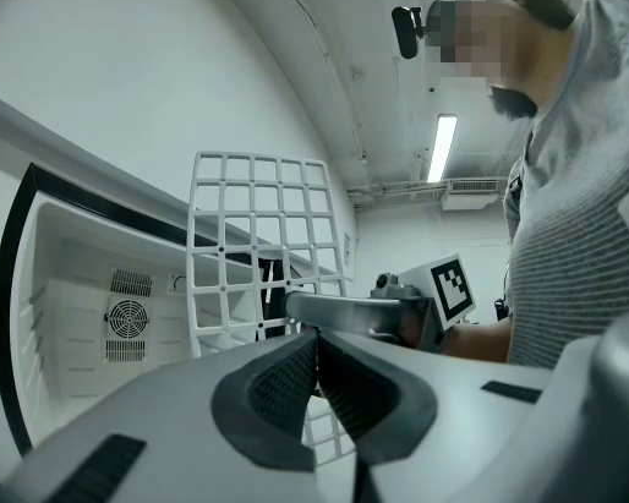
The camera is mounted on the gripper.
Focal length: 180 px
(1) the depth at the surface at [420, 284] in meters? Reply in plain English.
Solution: 0.17 metres.
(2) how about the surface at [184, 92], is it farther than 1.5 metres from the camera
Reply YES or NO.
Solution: NO.
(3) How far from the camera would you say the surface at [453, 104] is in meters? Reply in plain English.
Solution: 1.60 metres from the camera.
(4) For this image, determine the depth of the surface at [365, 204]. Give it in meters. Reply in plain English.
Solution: Approximately 3.89 metres.
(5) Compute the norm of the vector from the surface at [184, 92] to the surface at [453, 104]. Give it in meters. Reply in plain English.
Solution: About 2.82 metres, straight-line.
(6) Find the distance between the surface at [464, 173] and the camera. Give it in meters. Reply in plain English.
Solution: The camera is 2.71 metres from the surface at [464, 173].
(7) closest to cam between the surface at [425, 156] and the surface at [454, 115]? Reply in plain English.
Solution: the surface at [454, 115]
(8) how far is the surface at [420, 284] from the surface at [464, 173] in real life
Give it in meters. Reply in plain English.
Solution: Roughly 3.98 metres in a straight line.
